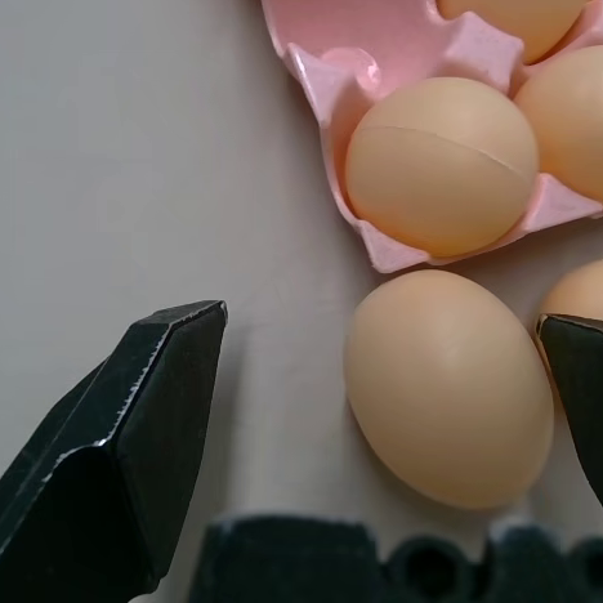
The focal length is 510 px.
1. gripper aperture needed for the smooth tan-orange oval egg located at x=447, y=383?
35 millimeters
